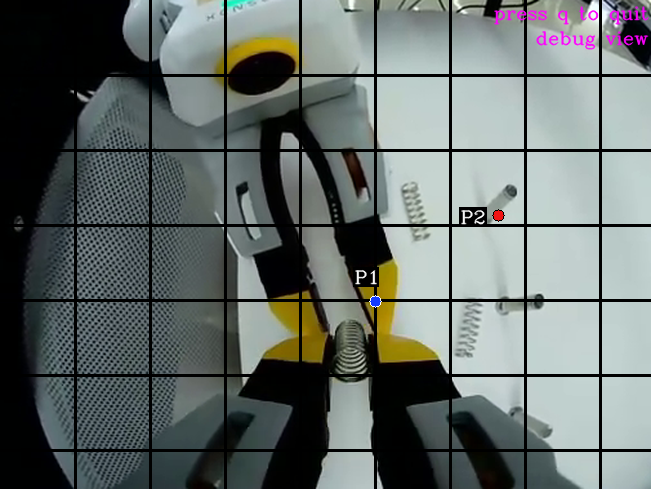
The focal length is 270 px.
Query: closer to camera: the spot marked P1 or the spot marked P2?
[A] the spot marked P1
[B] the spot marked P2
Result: [A]
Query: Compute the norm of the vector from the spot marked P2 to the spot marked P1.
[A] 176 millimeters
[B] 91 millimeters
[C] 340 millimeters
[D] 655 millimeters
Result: [A]
